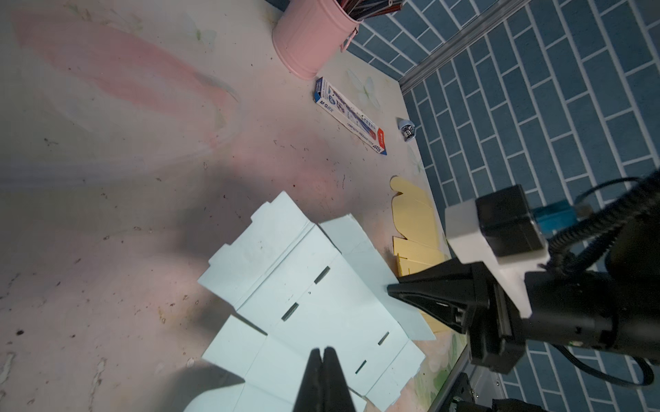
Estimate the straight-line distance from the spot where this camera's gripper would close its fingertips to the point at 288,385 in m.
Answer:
0.17

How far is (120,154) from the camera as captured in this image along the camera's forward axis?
21.0 cm

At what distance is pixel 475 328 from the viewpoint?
20.7cm

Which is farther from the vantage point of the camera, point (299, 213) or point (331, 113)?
point (331, 113)

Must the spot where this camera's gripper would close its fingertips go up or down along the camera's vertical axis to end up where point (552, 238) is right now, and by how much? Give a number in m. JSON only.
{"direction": "up", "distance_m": 0.043}

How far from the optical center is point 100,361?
17.1 cm

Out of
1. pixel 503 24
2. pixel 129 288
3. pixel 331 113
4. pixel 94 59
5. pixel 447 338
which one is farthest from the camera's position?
pixel 503 24

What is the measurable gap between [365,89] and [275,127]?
32.4 centimetres

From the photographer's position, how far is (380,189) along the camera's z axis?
0.49 meters

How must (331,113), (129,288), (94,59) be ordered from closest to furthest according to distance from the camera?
(129,288) < (94,59) < (331,113)

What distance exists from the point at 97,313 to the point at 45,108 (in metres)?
0.16

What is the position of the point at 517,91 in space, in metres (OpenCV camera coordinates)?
(0.487, -0.311, 0.576)

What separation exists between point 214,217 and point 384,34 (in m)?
0.59

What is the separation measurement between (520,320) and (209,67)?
0.40 m

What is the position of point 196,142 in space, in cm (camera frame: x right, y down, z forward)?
(-13.9, -8.6, 25.8)

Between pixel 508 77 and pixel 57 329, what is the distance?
88.6 centimetres

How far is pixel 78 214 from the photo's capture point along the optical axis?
0.600 ft

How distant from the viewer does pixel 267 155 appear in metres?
0.32

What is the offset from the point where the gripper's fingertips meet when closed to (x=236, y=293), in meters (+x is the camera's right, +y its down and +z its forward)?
(-0.069, 0.002, 0.097)

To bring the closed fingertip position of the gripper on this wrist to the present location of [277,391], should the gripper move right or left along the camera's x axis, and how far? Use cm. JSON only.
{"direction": "left", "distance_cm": 4.1}

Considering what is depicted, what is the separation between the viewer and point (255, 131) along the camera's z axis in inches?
12.33

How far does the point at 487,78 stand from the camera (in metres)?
0.62

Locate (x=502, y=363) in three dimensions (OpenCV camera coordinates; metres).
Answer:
(0.144, 0.102, 0.182)

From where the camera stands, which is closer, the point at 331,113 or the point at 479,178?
the point at 331,113

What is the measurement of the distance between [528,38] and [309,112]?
0.58 meters

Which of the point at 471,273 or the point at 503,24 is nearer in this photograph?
the point at 471,273

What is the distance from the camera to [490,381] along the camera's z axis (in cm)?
61.5
